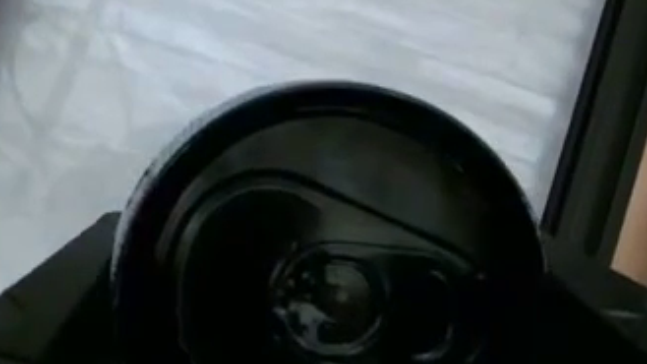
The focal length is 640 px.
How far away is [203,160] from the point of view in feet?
0.267

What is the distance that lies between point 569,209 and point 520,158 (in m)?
0.025

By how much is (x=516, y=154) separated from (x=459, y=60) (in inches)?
1.65

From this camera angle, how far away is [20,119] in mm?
213

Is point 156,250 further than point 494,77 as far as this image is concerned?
No

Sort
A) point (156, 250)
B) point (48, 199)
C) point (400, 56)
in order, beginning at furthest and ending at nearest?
point (400, 56)
point (48, 199)
point (156, 250)

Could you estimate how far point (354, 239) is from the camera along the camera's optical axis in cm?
8.4

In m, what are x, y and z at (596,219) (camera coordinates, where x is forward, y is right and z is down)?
(0.250, 0.100, 0.013)

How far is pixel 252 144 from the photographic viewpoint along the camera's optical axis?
0.082 meters

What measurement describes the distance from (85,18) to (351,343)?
17.7 cm

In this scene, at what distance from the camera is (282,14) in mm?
232

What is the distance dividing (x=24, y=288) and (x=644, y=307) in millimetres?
71

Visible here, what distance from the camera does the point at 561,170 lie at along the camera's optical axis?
0.835 feet

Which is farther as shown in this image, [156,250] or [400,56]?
[400,56]

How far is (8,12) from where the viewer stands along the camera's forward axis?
0.687ft

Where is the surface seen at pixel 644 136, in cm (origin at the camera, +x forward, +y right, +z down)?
(24.9, 11.7, -1.7)

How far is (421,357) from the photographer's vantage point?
86 mm

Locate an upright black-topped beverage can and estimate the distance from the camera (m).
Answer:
[331,317], 0.084 m
